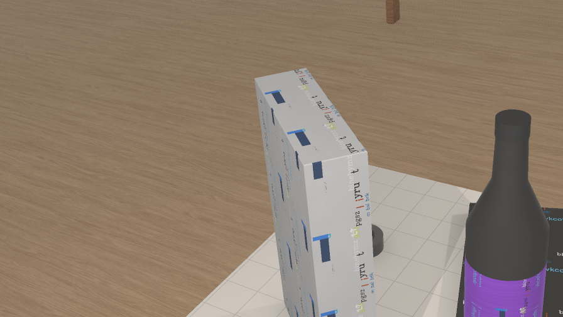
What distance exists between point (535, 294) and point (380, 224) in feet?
1.15

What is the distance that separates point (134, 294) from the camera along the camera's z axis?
2.09 metres

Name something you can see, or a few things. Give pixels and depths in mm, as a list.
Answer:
- bottle (506,232): 694 mm
- box (317,199): 652 mm

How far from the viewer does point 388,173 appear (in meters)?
1.17

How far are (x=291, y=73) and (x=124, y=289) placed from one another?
1.47 m

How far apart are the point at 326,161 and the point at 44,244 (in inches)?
73.96

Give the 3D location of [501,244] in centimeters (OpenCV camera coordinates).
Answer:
(19.9, 7.8, 69.7)

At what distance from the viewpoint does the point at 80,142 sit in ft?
9.47

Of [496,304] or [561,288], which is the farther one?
[561,288]

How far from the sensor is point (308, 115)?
0.71 metres

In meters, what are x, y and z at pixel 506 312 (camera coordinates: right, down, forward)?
(0.214, 0.147, 0.733)

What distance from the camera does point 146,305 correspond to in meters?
2.05

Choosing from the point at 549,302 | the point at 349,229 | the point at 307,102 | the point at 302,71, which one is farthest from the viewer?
the point at 549,302

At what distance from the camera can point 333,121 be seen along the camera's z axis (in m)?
0.69

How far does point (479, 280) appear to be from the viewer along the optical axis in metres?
0.73

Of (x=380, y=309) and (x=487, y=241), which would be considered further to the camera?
(x=380, y=309)

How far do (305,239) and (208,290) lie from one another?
4.655 feet

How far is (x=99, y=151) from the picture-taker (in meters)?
2.81
